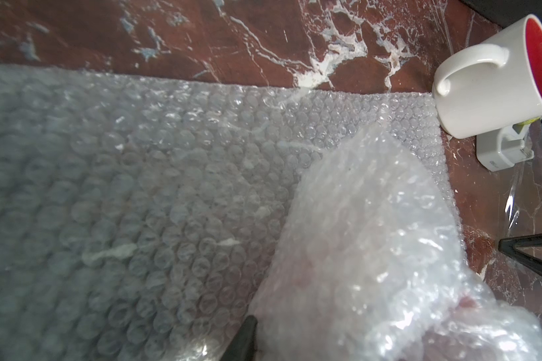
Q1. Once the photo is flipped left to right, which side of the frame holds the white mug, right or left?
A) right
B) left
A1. B

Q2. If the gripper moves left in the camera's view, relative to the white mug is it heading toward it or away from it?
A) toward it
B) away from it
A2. B

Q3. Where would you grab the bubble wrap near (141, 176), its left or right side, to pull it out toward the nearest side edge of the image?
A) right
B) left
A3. B

